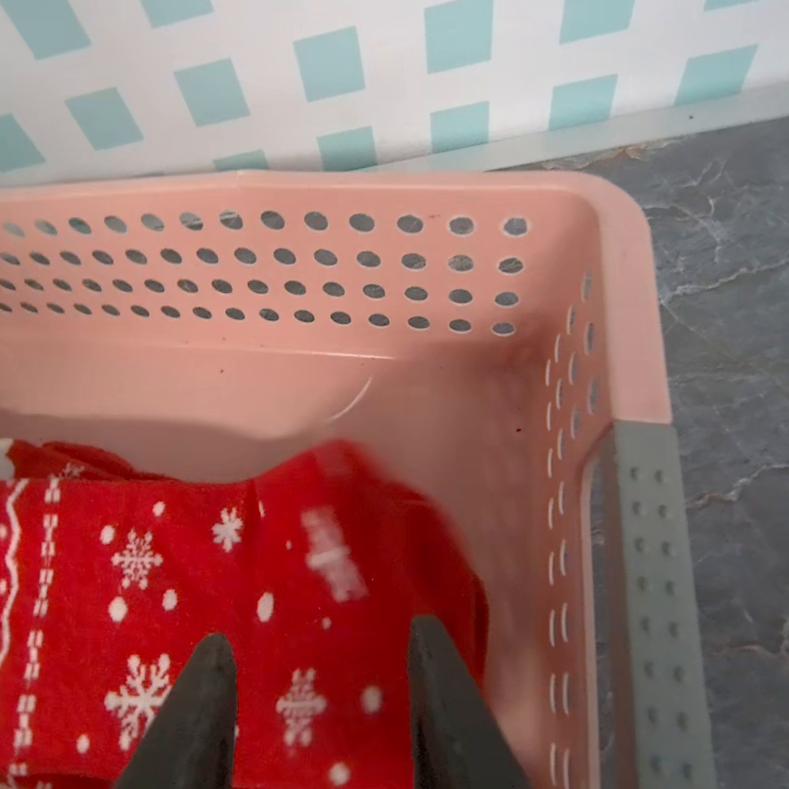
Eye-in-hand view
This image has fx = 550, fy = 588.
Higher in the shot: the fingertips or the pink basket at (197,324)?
The pink basket at (197,324).
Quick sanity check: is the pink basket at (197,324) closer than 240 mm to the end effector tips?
Yes.
